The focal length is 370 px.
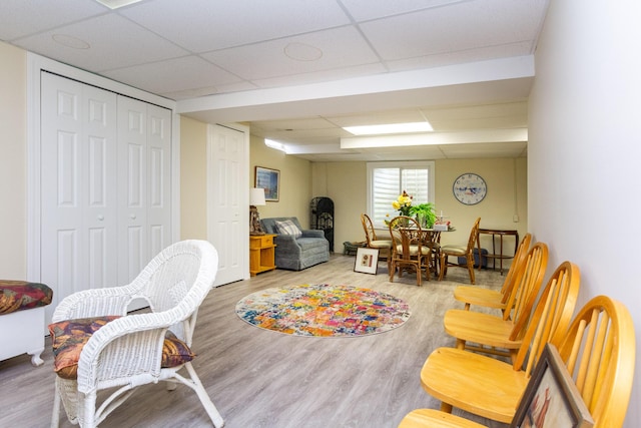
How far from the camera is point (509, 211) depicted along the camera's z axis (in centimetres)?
699

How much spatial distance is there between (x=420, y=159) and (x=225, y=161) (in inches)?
172

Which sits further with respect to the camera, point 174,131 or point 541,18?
point 174,131

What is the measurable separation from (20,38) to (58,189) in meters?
1.13

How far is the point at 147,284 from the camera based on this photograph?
214 cm

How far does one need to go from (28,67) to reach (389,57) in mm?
2784

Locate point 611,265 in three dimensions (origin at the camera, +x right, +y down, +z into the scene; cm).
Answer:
(83, 15, 104)

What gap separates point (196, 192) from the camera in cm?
446

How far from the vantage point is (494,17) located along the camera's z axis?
2221 mm

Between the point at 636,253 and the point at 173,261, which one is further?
the point at 173,261

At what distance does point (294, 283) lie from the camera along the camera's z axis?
5102mm

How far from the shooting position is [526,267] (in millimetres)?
2127

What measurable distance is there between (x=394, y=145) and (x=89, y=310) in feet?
16.1

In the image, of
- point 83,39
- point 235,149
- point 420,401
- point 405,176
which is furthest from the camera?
point 405,176

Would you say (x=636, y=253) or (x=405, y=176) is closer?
(x=636, y=253)

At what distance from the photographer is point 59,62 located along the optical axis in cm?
303

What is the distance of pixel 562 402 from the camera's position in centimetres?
78

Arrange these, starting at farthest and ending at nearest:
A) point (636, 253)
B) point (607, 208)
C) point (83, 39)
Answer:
point (83, 39) → point (607, 208) → point (636, 253)

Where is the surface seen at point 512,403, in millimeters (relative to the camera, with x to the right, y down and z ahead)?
(644, 636, 1233)

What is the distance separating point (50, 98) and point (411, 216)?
4542mm

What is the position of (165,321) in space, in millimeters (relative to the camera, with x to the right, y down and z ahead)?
(-682, 472, 1617)

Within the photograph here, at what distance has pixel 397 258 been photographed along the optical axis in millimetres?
5422

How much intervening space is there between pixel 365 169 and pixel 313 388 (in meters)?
6.43
